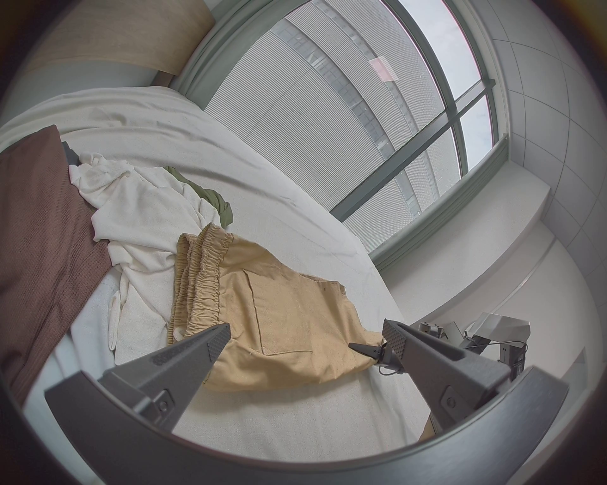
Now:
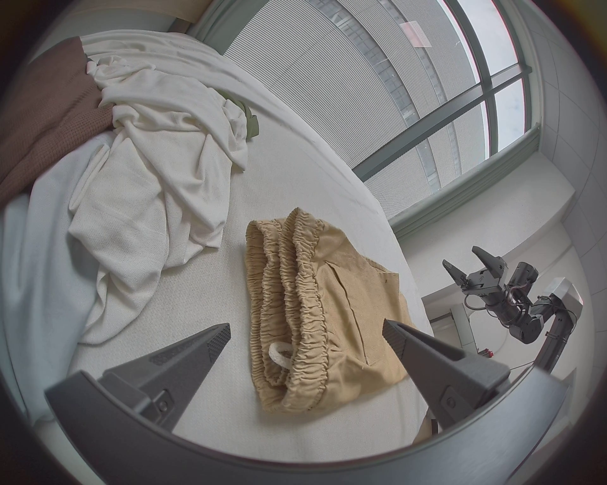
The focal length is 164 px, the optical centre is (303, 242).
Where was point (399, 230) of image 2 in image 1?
[382, 261]
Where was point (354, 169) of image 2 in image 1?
[334, 208]
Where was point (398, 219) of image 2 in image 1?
[380, 252]
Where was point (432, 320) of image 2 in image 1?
hidden
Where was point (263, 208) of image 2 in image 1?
hidden
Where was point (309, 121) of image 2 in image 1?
[287, 170]
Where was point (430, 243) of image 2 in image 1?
[414, 270]
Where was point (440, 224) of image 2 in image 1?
[421, 249]
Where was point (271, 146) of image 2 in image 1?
[246, 226]
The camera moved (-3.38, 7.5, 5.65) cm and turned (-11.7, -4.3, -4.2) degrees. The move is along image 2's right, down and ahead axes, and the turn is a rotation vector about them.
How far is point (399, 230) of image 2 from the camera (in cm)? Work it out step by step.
Match in image 1: (382, 261)
Lens distortion: too large to triangulate
Estimated depth: about 173.2 cm
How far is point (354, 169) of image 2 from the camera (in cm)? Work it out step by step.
Match in image 1: (334, 208)
Lens distortion: too large to triangulate
Estimated depth: about 134.6 cm
